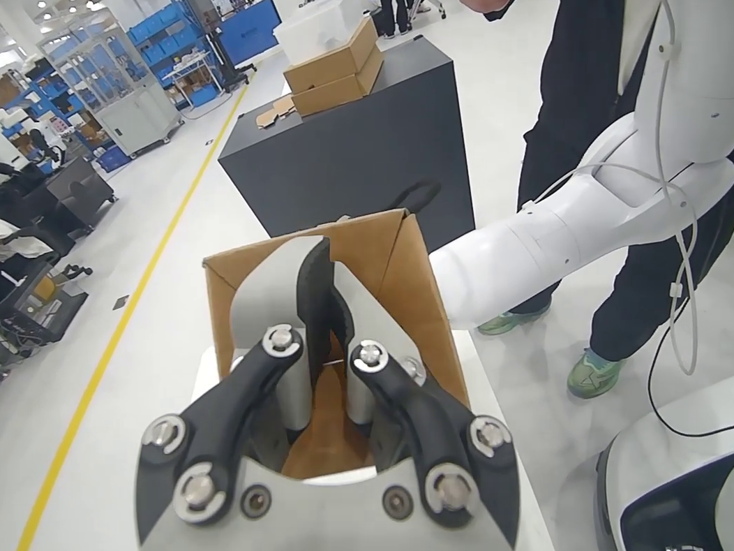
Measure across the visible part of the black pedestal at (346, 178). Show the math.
Physical size ≈ 70.3 cm
Opposite edges: (258, 218), (461, 127)
Size in pixels = sqrt((461 - 258)^2 + (218 - 127)^2) = 222 px
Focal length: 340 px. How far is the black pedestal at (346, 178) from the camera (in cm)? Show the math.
Distance from the camera = focal length * physical size / size in pixels = 340 * 70.3 / 222 = 107.7 cm
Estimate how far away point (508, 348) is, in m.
1.21
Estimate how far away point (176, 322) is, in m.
2.01
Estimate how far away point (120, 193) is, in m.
4.29
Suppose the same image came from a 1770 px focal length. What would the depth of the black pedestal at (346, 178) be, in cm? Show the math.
Distance from the camera = focal length * physical size / size in pixels = 1770 * 70.3 / 222 = 560.5 cm
